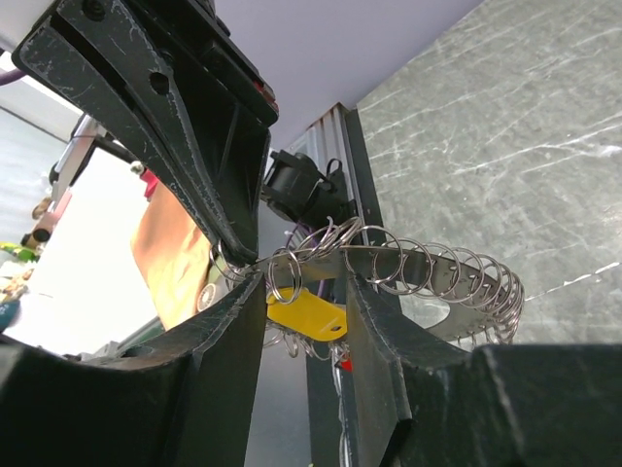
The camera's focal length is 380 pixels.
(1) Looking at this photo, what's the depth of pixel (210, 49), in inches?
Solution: 6.9 inches
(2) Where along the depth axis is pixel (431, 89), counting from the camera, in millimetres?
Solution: 615 millimetres
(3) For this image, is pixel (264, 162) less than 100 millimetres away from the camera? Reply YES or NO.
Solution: NO
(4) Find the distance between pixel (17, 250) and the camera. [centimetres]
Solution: 218.3 centimetres
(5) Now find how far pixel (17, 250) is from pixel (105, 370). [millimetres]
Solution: 2744 millimetres
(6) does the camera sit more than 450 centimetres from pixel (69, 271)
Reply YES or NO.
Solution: NO
